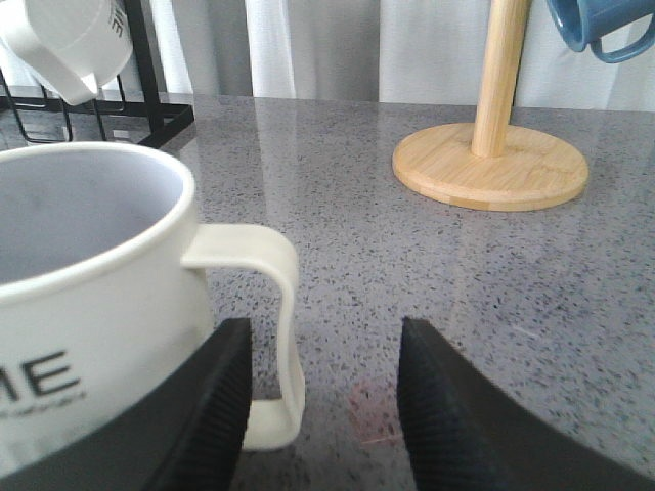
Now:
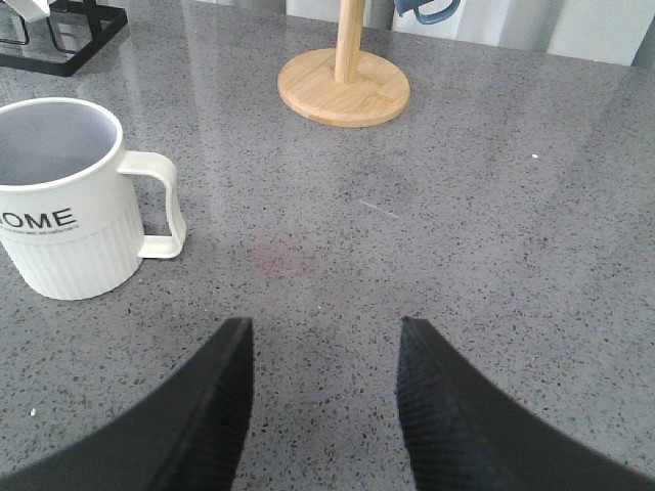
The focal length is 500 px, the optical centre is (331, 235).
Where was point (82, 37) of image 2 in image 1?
[139, 137]
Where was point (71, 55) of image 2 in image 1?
hidden
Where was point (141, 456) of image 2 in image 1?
on the gripper
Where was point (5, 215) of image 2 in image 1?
out of view
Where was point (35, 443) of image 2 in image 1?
out of view
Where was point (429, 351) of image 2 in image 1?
on the gripper
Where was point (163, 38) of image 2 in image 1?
[237, 132]
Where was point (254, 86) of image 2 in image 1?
[361, 172]
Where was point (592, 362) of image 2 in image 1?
out of view
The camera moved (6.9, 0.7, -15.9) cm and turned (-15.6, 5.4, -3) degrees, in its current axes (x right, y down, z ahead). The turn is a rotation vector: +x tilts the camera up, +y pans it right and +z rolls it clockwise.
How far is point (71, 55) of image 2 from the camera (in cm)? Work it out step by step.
Same point in image 1: hidden, so can't triangulate
Estimated depth ≈ 49.3 cm
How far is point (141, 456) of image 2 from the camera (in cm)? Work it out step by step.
Same point in image 1: it moves with the camera, so can't triangulate
Estimated depth ≈ 6.3 cm
